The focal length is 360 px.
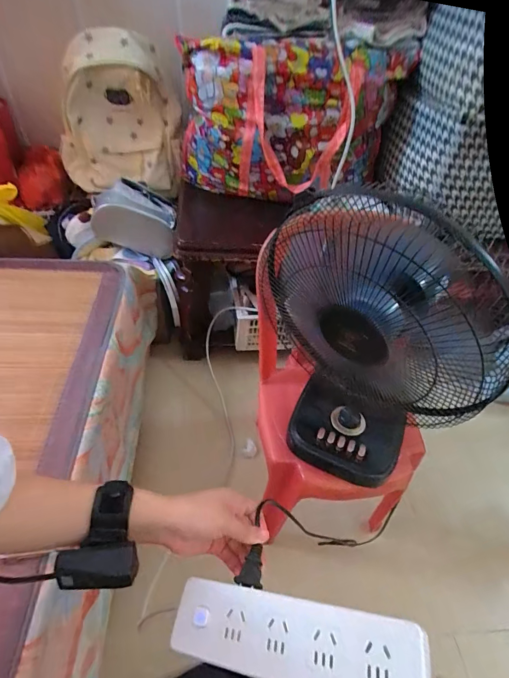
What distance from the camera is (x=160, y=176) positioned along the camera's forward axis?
1.073m

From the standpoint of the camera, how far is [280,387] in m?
0.758

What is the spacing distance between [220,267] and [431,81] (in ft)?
2.273

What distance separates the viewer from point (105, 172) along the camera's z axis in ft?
3.432

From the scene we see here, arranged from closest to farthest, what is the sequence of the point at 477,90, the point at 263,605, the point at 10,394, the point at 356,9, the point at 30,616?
the point at 263,605, the point at 30,616, the point at 10,394, the point at 477,90, the point at 356,9

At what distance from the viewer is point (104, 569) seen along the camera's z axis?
325mm

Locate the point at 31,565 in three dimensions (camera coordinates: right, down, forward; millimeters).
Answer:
(-302, 307, 490)

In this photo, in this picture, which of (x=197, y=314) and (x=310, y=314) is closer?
(x=310, y=314)

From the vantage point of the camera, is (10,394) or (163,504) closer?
(163,504)

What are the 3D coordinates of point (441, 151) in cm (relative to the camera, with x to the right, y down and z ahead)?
(41.5, -41.7, 80.7)

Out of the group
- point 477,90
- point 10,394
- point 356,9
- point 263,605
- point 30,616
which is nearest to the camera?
point 263,605

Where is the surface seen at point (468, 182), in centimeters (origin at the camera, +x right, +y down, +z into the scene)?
(49.2, -35.9, 83.3)

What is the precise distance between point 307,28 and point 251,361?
85.7 centimetres

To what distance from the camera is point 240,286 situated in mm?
1057

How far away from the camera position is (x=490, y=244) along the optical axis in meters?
0.954

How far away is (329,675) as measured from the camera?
28.5cm

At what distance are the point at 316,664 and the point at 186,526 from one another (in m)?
0.159

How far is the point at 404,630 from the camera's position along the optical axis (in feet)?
0.937

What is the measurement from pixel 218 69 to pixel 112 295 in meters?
0.534

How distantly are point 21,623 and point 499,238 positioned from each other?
1219 millimetres

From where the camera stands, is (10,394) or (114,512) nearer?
(114,512)

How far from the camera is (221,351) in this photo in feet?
3.663

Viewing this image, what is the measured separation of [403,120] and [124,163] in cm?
75.9
